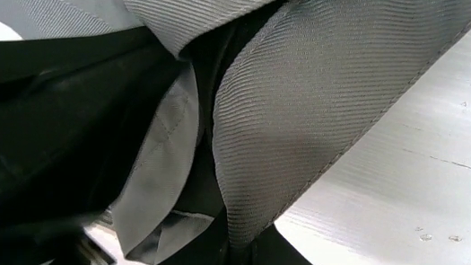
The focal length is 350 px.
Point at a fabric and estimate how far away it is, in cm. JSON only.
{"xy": [344, 49], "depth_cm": 10.4}
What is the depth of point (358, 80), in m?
0.104
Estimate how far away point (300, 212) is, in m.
0.233
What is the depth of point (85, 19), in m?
0.175
